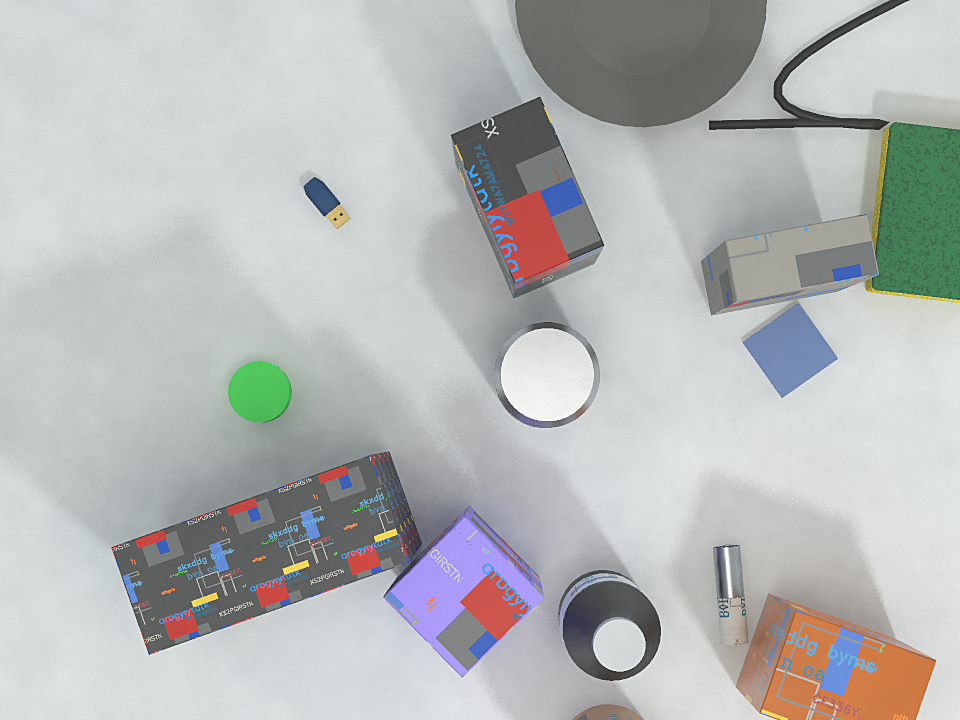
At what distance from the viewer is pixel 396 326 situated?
5.335 feet

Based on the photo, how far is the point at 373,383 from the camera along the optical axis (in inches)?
63.98

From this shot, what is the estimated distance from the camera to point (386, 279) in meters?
1.627

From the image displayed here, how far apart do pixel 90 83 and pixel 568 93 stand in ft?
1.061

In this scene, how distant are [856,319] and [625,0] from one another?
26.5 centimetres

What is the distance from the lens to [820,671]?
1.465 meters

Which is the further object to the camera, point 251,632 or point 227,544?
point 251,632

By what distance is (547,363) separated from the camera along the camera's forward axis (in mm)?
1502

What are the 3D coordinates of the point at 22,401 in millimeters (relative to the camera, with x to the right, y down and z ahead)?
(-308, 28, 1627)

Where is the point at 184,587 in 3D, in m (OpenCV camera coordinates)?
(-0.171, 0.131, 1.393)

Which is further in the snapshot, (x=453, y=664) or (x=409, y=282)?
(x=409, y=282)

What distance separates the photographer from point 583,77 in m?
1.619

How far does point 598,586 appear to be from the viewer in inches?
58.26

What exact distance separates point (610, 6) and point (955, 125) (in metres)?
0.246

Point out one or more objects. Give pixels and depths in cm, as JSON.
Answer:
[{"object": "bottle", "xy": [608, 625], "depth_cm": 138.9}, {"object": "box", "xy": [268, 551], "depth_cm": 139.3}]

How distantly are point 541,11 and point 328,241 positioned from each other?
0.691 feet

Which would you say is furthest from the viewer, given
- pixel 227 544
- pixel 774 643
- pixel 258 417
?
pixel 258 417

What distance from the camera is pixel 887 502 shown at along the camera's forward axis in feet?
5.313
